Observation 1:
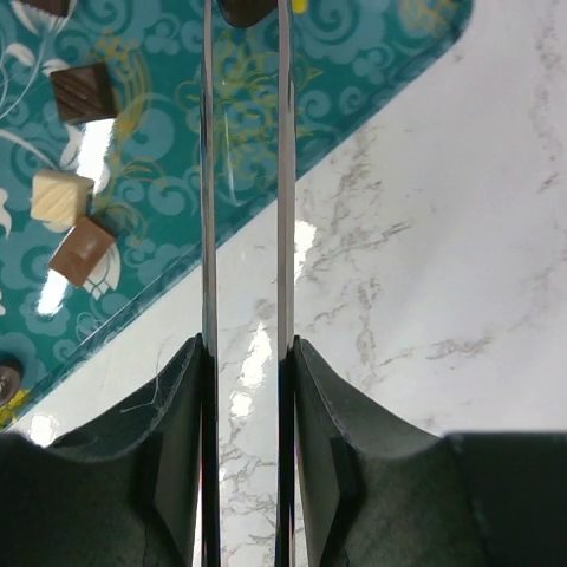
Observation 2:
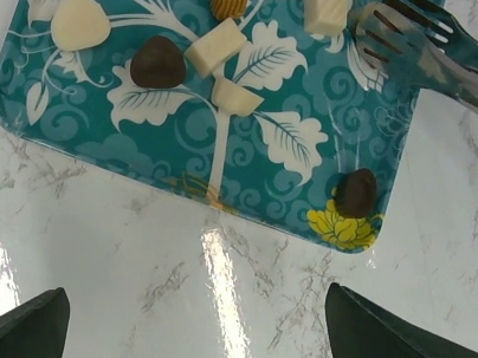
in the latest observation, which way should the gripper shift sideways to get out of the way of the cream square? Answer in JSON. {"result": "left"}
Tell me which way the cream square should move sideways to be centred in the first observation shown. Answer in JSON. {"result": "right"}
